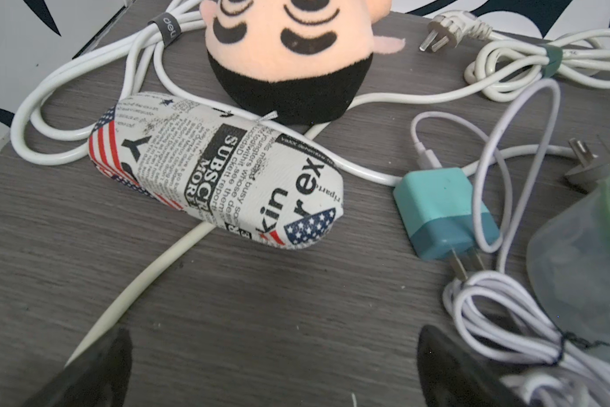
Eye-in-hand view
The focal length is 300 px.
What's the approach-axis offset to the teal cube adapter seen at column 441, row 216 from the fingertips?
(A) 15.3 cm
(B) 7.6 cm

(B) 7.6 cm

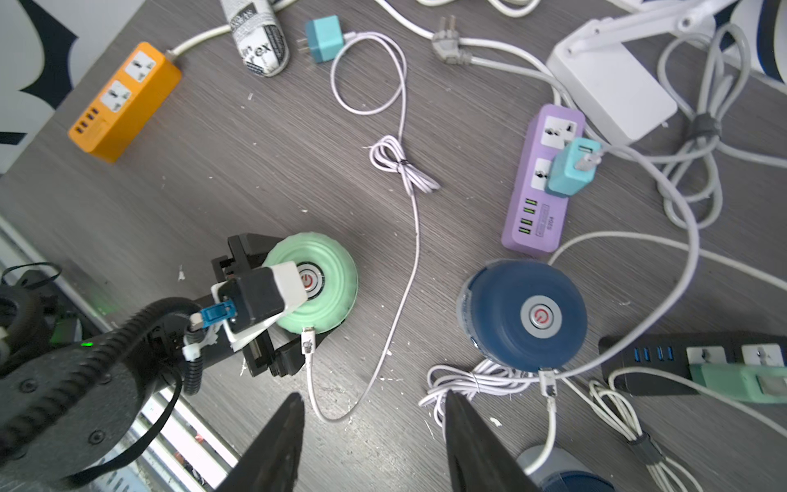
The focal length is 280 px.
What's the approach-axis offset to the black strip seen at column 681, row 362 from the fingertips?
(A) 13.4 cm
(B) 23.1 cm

(A) 13.4 cm

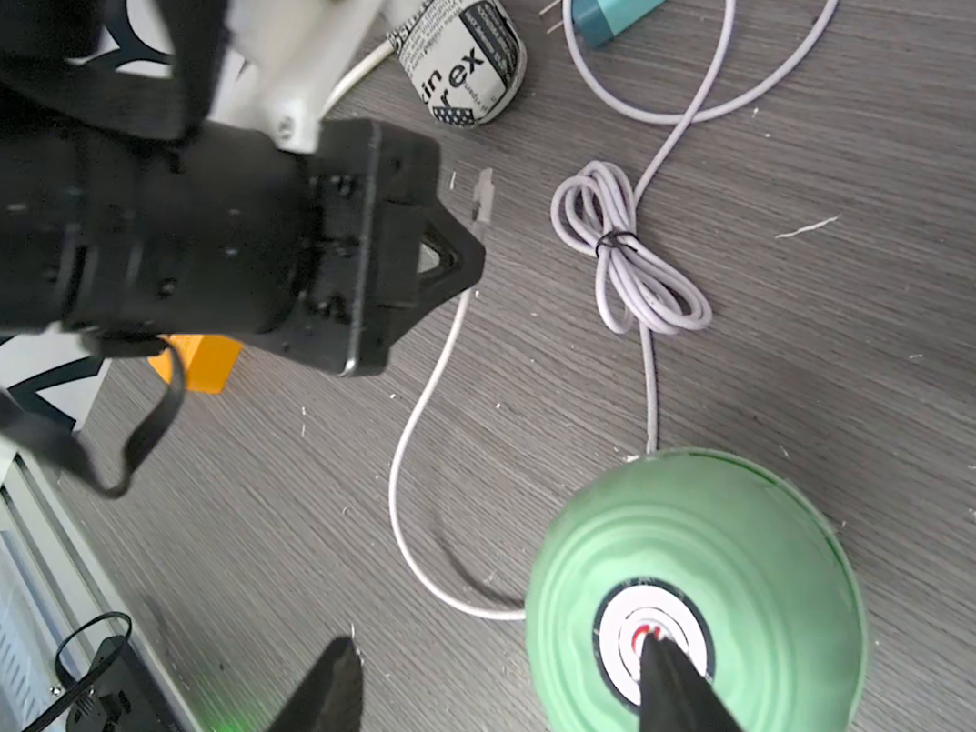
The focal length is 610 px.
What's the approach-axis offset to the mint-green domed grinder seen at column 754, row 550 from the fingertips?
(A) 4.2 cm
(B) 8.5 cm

(A) 4.2 cm

